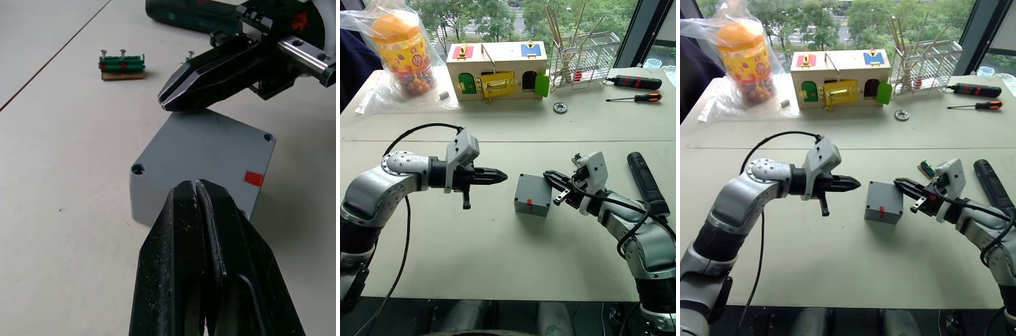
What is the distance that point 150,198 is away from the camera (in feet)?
0.526

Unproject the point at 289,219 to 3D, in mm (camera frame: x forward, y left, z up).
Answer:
(203, -90, -39)

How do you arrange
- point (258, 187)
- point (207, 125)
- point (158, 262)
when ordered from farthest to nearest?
point (207, 125) → point (258, 187) → point (158, 262)

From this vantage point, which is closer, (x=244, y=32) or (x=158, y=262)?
(x=158, y=262)

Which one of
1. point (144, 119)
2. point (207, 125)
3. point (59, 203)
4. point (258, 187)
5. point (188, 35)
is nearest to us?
point (258, 187)

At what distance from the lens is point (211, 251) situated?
6.3cm

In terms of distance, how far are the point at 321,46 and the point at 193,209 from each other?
0.166m

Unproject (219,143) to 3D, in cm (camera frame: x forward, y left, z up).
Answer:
(16.3, -3.1, 1.4)

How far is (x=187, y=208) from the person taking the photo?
7.4 centimetres

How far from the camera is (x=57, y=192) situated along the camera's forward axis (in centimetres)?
20.6

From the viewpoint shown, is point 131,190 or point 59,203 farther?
point 59,203

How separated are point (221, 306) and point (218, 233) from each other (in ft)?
0.052

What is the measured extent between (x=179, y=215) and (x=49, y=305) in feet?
0.436

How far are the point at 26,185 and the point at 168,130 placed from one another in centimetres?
11.8

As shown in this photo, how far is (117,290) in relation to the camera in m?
0.168

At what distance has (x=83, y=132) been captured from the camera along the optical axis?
0.244 metres

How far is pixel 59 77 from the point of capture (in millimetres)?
285

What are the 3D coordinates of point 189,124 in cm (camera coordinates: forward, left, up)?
(17.5, -1.4, 2.7)

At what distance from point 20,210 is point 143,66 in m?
0.194

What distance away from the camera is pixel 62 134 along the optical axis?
0.786 feet

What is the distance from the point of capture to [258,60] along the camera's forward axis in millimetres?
172

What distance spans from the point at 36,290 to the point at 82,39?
285 mm
